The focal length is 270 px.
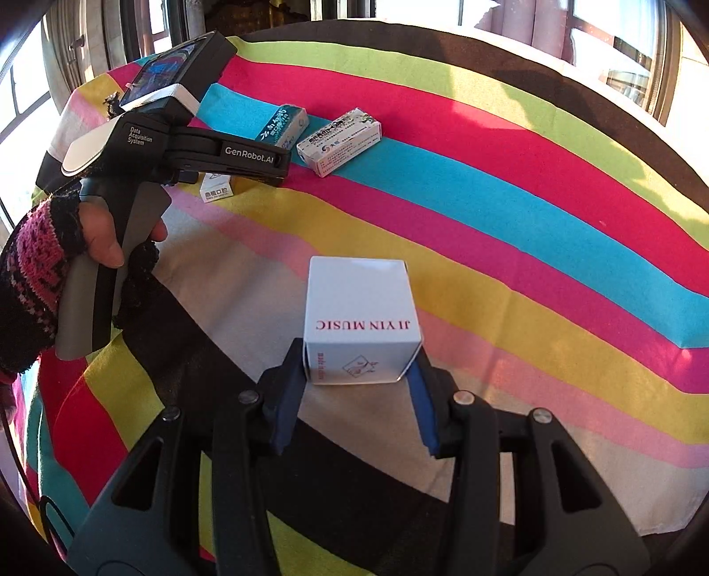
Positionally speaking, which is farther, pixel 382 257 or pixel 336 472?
pixel 382 257

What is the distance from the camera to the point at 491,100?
0.201 m

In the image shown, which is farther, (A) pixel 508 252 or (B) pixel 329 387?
(A) pixel 508 252

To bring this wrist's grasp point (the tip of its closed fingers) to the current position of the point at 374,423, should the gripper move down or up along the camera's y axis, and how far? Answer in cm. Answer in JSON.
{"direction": "down", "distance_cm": 2.5}

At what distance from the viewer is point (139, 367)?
4.55 inches

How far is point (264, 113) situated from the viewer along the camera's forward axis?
0.266 metres

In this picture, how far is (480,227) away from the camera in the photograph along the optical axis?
0.184 metres

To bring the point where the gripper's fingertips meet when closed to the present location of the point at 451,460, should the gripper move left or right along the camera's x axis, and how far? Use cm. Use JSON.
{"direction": "right", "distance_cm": 4.0}

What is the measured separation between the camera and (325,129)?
213mm

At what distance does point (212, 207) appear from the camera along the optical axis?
20.8 cm

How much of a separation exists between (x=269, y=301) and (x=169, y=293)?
0.074 metres

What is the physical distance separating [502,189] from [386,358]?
18.4 centimetres

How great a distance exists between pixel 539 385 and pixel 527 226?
0.410 feet

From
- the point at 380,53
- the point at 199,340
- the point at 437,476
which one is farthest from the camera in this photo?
the point at 380,53

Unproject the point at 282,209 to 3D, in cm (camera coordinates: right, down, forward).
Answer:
(-5.5, -5.6, 19.9)

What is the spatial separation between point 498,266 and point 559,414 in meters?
0.103

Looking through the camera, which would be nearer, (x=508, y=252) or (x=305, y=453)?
(x=305, y=453)

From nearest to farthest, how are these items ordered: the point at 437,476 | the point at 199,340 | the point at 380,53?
1. the point at 437,476
2. the point at 199,340
3. the point at 380,53

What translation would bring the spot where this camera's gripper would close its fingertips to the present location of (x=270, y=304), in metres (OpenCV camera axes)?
(-0.048, -0.024, 0.018)

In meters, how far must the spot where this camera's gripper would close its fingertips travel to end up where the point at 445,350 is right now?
0.044

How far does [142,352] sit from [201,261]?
75 mm

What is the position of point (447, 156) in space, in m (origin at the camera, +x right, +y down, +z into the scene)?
(0.086, -0.118, 0.227)

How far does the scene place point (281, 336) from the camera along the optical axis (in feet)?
0.445

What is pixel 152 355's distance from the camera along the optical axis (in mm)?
122

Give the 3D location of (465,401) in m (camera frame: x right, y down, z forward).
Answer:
(0.034, 0.037, 0.075)

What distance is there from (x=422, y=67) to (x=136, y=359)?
0.353 m

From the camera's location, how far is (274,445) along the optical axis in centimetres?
6.3
